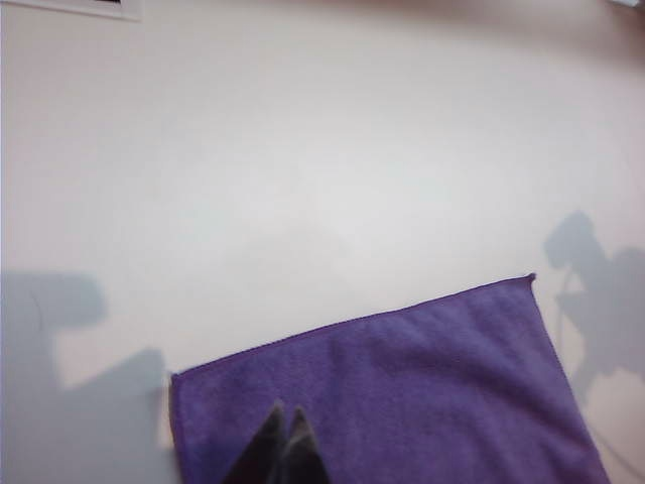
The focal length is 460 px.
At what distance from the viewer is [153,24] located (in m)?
0.327

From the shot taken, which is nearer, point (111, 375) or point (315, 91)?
point (111, 375)

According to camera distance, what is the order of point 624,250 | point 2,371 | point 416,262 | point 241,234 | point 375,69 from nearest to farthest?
point 2,371, point 241,234, point 416,262, point 375,69, point 624,250

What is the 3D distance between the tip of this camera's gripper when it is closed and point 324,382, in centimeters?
18.5

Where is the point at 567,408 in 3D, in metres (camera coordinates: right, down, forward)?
(0.179, 0.125, 0.347)

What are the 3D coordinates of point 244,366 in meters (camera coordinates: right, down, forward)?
(-0.049, 0.070, 0.260)

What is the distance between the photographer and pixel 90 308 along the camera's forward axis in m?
0.247

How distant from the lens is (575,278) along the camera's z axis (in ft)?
1.362

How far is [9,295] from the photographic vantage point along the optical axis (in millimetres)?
233

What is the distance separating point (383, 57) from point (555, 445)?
34.4 cm

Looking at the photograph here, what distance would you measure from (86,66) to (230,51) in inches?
3.96

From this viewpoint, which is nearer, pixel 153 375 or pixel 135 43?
pixel 153 375

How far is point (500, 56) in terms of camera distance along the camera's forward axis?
0.491 metres

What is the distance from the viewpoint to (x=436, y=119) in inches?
16.31

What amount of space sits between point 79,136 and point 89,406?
156 mm

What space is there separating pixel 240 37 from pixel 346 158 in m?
0.124

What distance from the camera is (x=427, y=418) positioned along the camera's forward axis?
299mm

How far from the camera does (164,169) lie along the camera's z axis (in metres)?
0.292

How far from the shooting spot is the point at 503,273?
381 mm

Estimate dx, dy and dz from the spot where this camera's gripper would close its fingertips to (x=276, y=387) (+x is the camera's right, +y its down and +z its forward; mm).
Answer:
(-22, 44, 164)

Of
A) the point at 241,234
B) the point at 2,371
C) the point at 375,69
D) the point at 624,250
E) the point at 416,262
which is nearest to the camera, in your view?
the point at 2,371

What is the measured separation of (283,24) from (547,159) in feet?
0.938

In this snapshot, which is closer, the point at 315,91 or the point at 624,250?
the point at 315,91

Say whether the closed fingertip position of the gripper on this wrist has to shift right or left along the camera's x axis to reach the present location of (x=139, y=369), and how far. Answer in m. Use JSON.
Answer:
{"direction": "left", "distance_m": 0.093}

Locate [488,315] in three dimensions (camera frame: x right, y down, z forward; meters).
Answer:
(0.120, 0.055, 0.349)

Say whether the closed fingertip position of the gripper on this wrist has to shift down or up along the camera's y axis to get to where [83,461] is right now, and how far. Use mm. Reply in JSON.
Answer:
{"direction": "down", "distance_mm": 68}

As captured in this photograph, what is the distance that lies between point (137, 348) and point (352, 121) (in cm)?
23.3
